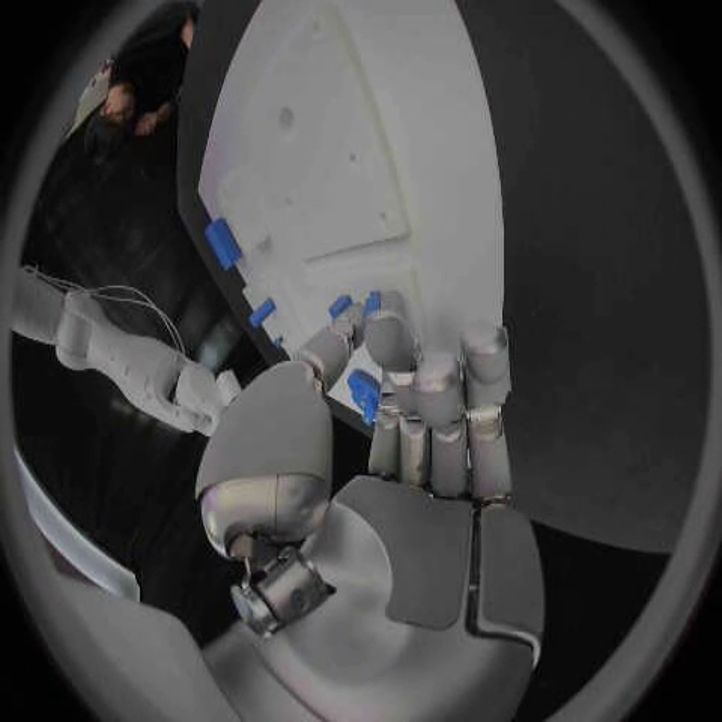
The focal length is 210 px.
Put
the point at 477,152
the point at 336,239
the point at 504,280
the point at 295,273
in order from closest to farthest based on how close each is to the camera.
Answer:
the point at 477,152 < the point at 504,280 < the point at 336,239 < the point at 295,273

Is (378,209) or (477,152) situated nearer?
(477,152)

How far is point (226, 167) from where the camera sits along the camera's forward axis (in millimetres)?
158

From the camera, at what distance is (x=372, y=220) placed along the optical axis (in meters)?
0.107

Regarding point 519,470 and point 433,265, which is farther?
point 519,470

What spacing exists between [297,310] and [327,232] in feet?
0.410

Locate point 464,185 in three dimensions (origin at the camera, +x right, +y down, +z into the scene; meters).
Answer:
(0.047, -0.066, 0.075)

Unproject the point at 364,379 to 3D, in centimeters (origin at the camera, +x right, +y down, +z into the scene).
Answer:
(0.1, 1.8, 23.1)

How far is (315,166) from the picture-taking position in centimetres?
10.4

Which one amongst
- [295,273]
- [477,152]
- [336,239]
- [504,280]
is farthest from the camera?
[295,273]

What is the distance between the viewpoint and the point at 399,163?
0.279 ft

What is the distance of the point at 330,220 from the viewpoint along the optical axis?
0.125 metres

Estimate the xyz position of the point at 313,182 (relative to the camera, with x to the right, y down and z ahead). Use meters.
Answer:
(-0.033, -0.094, 0.112)

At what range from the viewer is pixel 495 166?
0.062 metres

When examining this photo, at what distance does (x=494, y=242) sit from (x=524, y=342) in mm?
56

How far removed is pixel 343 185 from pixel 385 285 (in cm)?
5.8

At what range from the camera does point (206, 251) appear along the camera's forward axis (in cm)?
41.8

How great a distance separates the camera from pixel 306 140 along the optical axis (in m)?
0.095

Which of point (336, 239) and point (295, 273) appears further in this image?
point (295, 273)

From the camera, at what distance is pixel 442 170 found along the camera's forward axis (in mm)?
76

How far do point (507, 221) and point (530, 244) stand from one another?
0.014 meters

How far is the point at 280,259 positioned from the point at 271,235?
2.4cm

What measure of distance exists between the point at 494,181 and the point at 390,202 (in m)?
0.053
